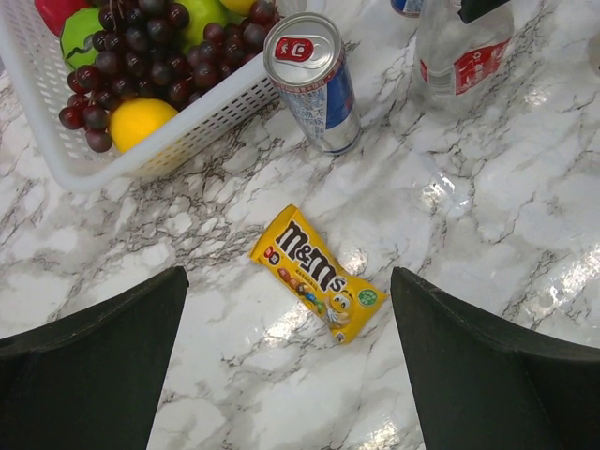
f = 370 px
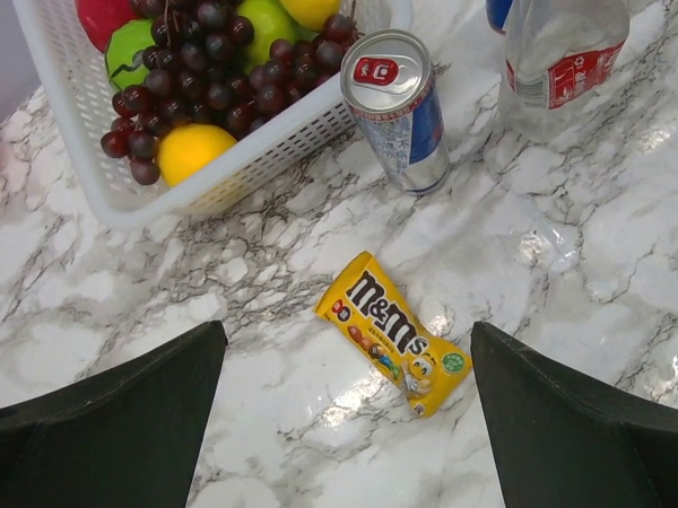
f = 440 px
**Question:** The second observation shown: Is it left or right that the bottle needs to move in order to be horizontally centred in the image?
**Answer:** left

